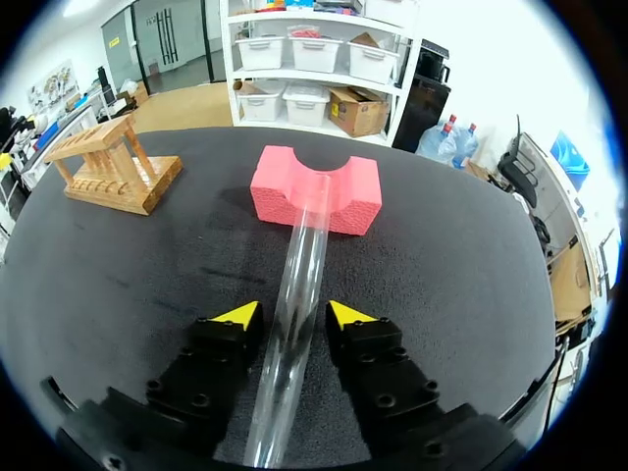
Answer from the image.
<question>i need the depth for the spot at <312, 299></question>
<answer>Roughly 10.1 cm from the viewpoint.</answer>
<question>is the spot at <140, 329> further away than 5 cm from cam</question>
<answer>yes</answer>
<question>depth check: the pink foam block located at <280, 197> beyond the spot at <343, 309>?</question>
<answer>yes</answer>
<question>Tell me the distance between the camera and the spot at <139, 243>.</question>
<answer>Close to 13.5 cm.</answer>
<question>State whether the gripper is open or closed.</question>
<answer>Partly open</answer>
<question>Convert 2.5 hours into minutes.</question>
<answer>2.5 hours is 150 minutes.</answer>
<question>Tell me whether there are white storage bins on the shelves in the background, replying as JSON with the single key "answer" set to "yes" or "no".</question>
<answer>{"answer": "yes"}</answer>
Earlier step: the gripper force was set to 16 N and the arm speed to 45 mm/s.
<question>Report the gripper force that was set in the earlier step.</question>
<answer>The gripper force was set to 16 N.</answer>
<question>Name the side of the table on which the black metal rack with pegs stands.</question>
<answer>The rack with pegs is made of light wood, not black metal, and it stands on the left side of the table.</answer>
